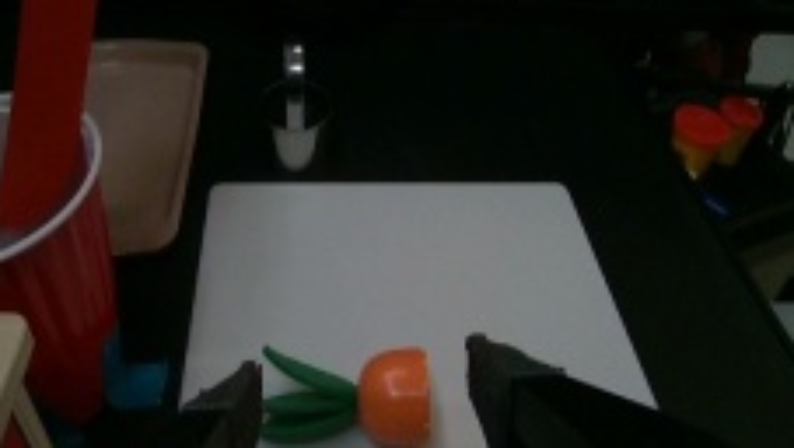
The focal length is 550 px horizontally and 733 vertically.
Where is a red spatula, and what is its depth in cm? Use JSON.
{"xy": [40, 162], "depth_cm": 26.0}
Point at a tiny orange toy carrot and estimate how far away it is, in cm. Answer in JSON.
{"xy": [393, 393], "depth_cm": 27.5}
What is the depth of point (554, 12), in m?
0.590
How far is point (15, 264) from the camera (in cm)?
21.5
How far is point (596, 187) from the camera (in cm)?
43.1
